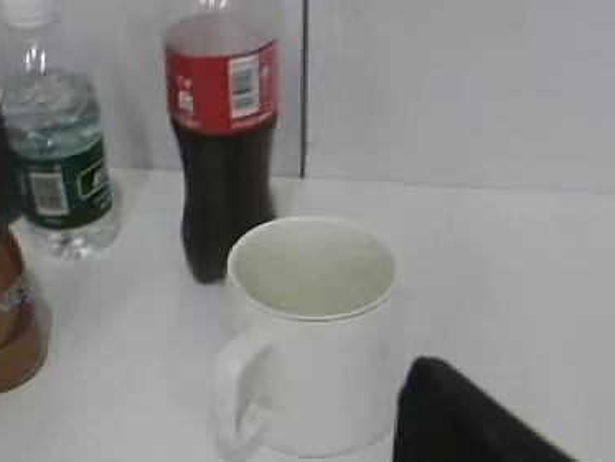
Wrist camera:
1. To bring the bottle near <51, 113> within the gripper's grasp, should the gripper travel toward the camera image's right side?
no
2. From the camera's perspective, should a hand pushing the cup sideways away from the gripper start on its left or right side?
left
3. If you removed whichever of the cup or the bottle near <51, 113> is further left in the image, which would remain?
the cup
